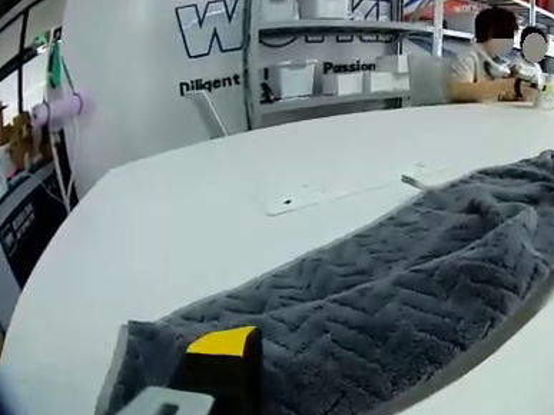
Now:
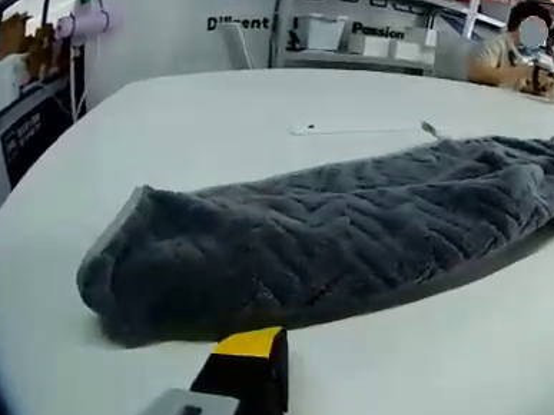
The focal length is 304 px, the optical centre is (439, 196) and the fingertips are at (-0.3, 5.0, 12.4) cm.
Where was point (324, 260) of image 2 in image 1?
[314, 390]
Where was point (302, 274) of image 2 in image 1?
[297, 408]
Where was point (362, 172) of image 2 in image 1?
[345, 256]
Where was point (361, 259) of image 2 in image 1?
[352, 381]
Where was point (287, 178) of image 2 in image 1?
[269, 278]
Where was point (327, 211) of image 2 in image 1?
[309, 328]
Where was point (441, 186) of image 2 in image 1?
[426, 270]
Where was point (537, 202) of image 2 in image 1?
[535, 260]
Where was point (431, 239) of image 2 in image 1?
[422, 342]
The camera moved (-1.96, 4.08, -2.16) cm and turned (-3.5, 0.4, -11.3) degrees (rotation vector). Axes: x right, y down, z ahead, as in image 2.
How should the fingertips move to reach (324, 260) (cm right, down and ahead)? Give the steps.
Same point in image 1: (314, 390)
Lens distortion: too large to triangulate
Depth ≈ 14.1 cm
Right of the camera ≈ -5.7 cm
Down from the camera ≈ 3.2 cm
Offset = (right, down, depth) - fingertips = (-5.7, 3.2, 14.1) - (-0.3, 5.0, 12.4) = (-5.4, -1.8, 1.7) cm
Between the fingers? no
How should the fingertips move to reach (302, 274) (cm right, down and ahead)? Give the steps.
Same point in image 1: (297, 408)
Lens distortion: too large to triangulate
Depth ≈ 13.2 cm
Right of the camera ≈ -6.5 cm
Down from the camera ≈ 3.7 cm
Offset = (right, down, depth) - fingertips = (-6.5, 3.7, 13.2) - (-0.3, 5.0, 12.4) = (-6.2, -1.3, 0.8) cm
Between the fingers? no
